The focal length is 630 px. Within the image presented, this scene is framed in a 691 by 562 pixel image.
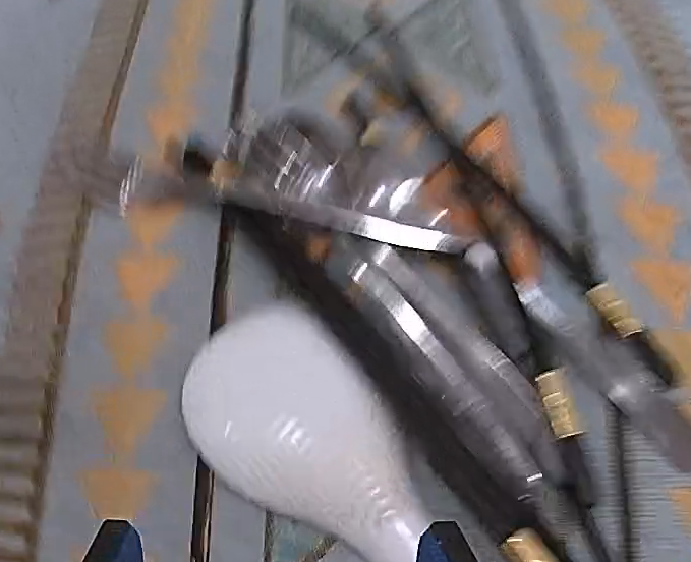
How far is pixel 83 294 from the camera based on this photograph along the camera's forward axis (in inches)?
8.88

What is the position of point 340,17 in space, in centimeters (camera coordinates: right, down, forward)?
(0.0, -13.3, 29.7)

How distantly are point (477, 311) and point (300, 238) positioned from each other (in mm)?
68

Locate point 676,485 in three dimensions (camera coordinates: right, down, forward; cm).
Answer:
(10.8, 6.0, 17.4)

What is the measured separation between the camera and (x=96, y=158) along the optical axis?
0.262 m

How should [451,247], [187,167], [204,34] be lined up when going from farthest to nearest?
[204,34], [187,167], [451,247]

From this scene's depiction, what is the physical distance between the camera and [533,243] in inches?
8.71

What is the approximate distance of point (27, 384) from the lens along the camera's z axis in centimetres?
20.8

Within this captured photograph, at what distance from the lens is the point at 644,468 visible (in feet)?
0.582

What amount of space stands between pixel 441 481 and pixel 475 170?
12.0 centimetres

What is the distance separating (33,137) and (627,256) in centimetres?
26.8

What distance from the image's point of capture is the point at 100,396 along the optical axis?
0.204m

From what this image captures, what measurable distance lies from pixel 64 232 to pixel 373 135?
0.438 feet

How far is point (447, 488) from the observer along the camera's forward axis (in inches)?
7.13

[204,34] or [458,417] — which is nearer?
[458,417]

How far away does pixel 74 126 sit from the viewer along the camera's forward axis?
27.5 cm

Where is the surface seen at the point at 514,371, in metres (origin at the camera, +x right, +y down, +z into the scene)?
(0.055, 0.028, 0.198)

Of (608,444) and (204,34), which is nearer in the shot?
(608,444)

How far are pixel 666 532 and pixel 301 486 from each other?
116 mm

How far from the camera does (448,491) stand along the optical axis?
0.181m

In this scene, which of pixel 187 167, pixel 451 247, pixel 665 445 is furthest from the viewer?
pixel 187 167

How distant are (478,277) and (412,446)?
0.211ft

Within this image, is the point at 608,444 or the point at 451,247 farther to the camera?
the point at 451,247
